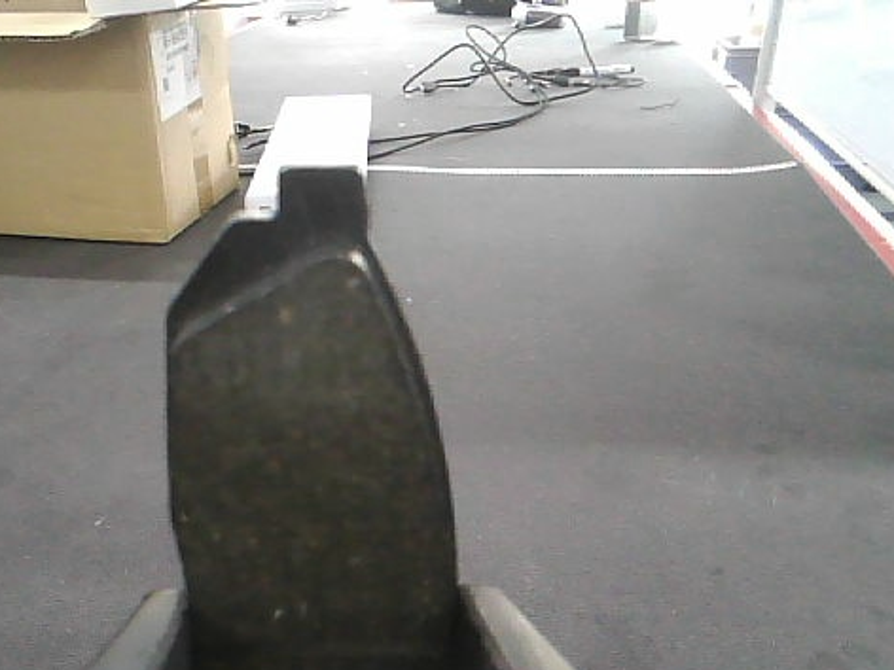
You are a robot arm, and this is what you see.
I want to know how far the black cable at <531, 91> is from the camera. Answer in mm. around 1799 mm
